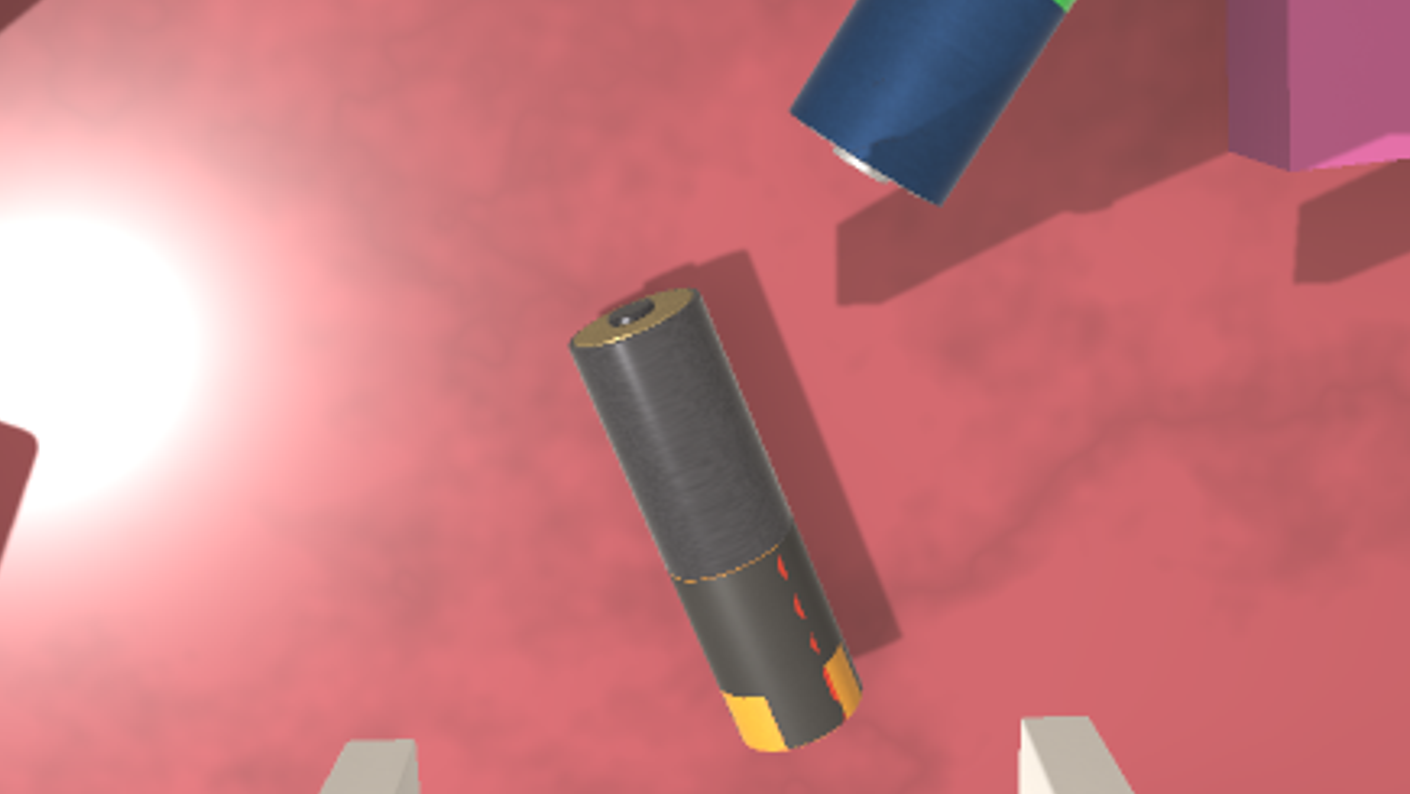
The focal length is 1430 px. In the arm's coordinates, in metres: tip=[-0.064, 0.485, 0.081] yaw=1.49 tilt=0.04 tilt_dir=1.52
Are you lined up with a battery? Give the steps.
Battery: at (717, 516)
Where the gripper would land: (691, 484)
Error right in the picture: about 0.004 m
Error up in the picture: about -0.006 m
Picture right, in the arm's axes = (cos(yaw), sin(yaw)) = (cos(1.49), sin(1.49)) = (0.081, 0.997)
Picture up, in the arm's axes = (-sin(yaw), cos(yaw)) = (-0.997, 0.081)
Move = error right * picture right + error up * picture up = 0.004 * (0.081, 0.997) + (-0.006) * (-0.997, 0.081) = (0.006, 0.004) m
New position = tip + move = (-0.064, 0.485) + (0.006, 0.004) = (-0.058, 0.489) m
Distance to move = sqrt(0.006^2 + 0.004^2) = 0.007 m
Lined up (within 0.02 m)? 0.007 < 0.02, so yes
